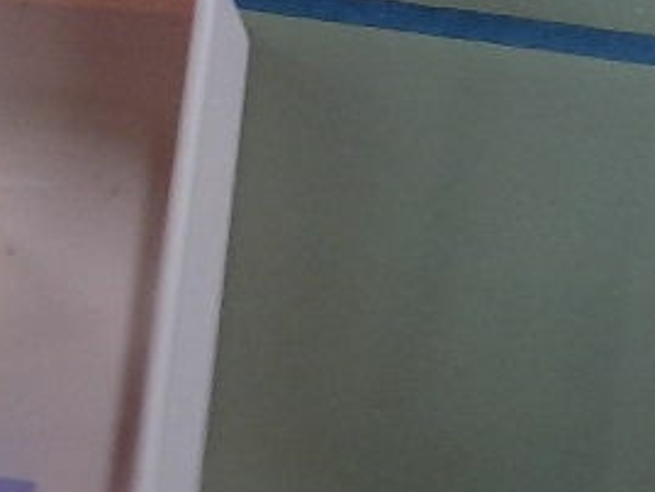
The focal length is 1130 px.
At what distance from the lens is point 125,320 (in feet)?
1.259

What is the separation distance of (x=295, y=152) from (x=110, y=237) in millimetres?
68

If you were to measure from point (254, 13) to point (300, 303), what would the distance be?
0.324 ft

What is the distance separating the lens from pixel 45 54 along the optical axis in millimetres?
384

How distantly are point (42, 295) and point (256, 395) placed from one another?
0.260 feet

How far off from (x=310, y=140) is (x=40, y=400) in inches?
4.91

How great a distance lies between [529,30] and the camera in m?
0.369

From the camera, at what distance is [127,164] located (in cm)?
38.2

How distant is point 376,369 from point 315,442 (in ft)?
0.102

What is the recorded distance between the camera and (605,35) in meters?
0.366

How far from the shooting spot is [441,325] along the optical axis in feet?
1.226

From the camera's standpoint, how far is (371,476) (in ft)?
1.237

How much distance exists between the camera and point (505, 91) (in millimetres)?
370

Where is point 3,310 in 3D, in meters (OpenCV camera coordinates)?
(-0.108, 0.021, 0.388)

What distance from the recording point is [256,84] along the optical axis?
0.378 meters

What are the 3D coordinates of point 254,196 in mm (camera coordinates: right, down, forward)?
(-24, -17, 379)

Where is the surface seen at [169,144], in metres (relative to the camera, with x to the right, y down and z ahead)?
(-0.053, -0.034, 0.381)

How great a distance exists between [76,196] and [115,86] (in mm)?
39
